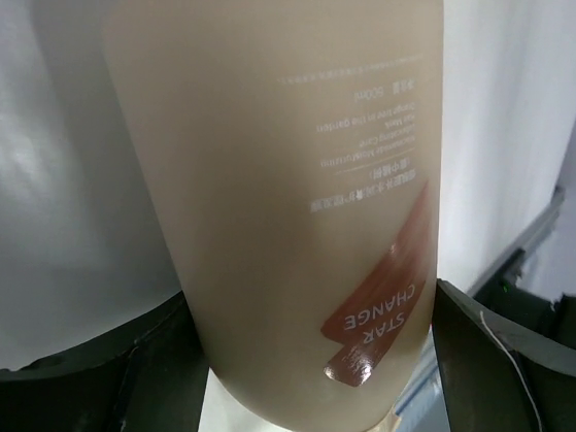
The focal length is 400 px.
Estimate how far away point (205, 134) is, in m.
0.079
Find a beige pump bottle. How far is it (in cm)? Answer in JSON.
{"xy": [282, 102], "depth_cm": 7.7}
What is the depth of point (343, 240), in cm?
9.3
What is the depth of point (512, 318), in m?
0.437
